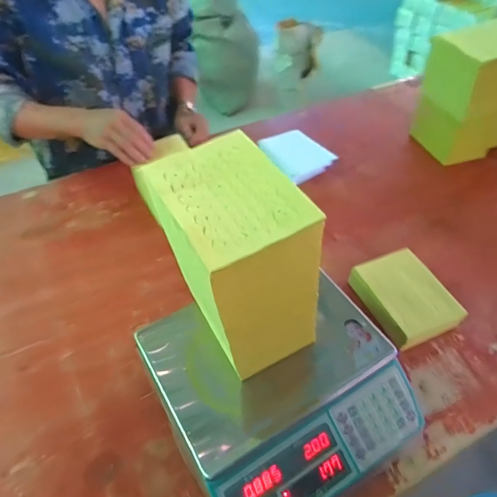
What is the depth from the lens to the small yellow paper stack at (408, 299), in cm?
67.4
